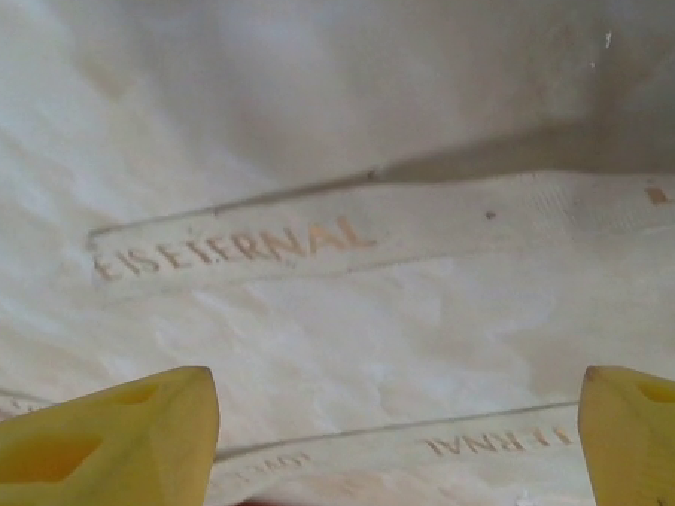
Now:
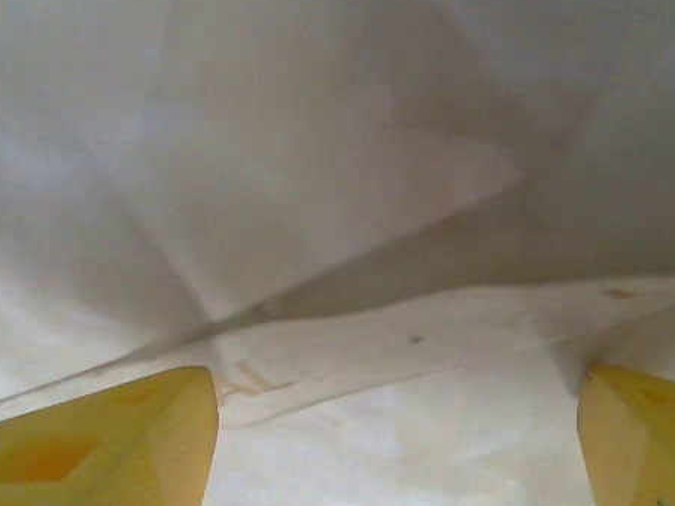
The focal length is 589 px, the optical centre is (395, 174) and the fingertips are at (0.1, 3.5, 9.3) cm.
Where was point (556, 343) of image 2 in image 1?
[599, 236]
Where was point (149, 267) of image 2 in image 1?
[294, 128]
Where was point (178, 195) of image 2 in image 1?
[342, 69]
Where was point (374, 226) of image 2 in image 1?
[488, 117]
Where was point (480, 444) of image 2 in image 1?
[508, 322]
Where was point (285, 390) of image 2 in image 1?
[367, 248]
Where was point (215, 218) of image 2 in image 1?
[365, 92]
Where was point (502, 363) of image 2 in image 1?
[551, 248]
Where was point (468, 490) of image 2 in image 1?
[484, 365]
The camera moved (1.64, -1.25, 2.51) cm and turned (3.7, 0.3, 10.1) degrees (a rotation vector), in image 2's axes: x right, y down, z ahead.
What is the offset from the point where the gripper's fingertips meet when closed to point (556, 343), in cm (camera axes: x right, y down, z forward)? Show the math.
Same point in image 1: (599, 236)
Lens distortion: small
Corrected for the turn = (599, 236) rotated by (-3.7, -0.3, -10.1) degrees = (608, 238)
Parallax in y = 238 - 343 = -105 px
Pixels from centre = 238 - 174 = 64 px
Depth = (focal length * move down - pixels from centre * move ahead) / parallax = (589 * (-1.25) - 64 * 2.51) / (-105) = (-736.25 - 160.64) / (-105) = -896.89 / (-105) = 8.5 cm
Right of the camera = (x - centre x) * depth / focal length = (556 - 395) * 8.5 / 589 = 2.3 cm
Down from the camera = (y - centre y) * depth / focal length = (343 - 174) * 8.5 / 589 = 2.4 cm
From the fingertips = (right, down, depth) - fingertips = (2.3, 2.4, 8.5) - (0.1, 3.5, 9.3) = (2.2, -1.1, -0.8) cm
Between the fingers? maybe
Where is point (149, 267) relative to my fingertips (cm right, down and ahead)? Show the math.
Same point in image 1: (294, 128)
Lens distortion: small
Corrected for the turn = (294, 128) rotated by (-3.7, -0.3, -10.1) degrees = (288, 185)
Parallax in x = 288 - 149 = 139 px
Pixels from centre = 288 - 395 = -107 px
Depth = (focal length * move right - pixels from centre * move ahead) / parallax = (589 * 1.64 - (-107) * 2.51) / 139 = (965.96 - (-268.57)) / 139 = 1234.53 / 139 = 8.9 cm
Right of the camera = (x - centre x) * depth / focal length = (149 - 395) * 8.9 / 589 = -3.7 cm
Down from the camera = (y - centre y) * depth / focal length = (267 - 174) * 8.9 / 589 = 1.4 cm
From the fingertips = (right, down, depth) - fingertips = (-3.7, 1.4, 8.9) - (0.1, 3.5, 9.3) = (-3.8, -2.1, -0.4) cm
Between the fingers? no
